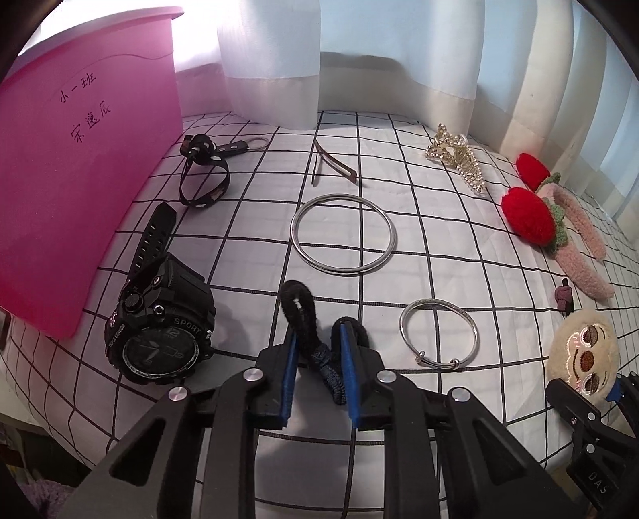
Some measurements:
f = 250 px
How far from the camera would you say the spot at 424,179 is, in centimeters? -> ~20.7 centimeters
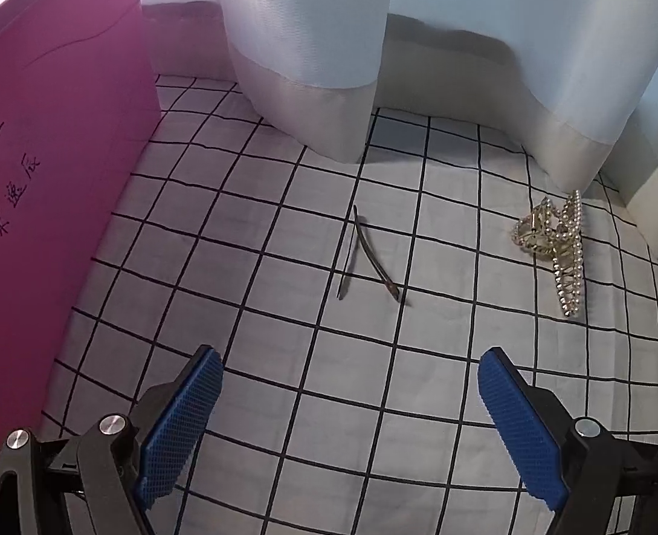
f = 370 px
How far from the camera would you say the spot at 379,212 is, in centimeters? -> ~25.2 centimeters
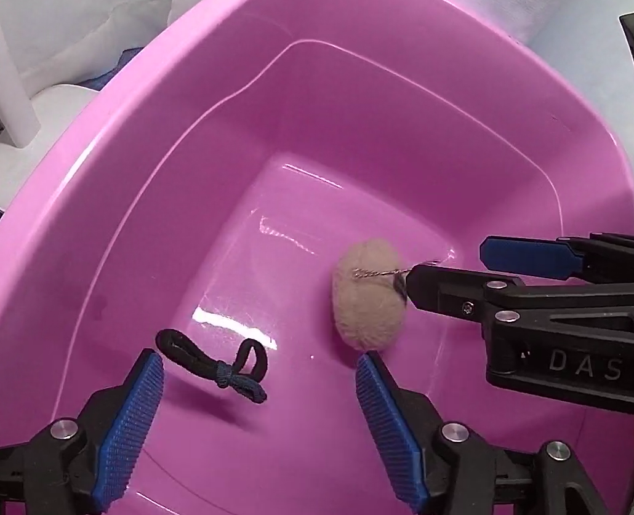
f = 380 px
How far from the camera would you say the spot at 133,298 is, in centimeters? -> ~15.2 centimeters
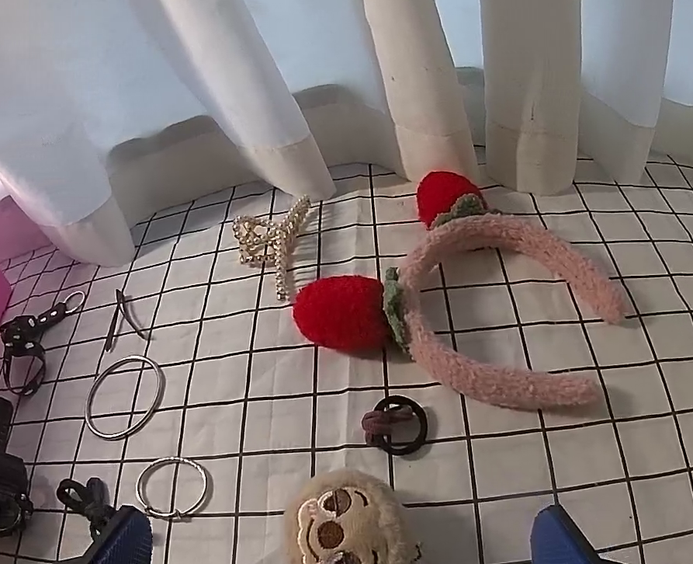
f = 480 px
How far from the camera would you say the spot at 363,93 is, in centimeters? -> ~40.8 centimeters
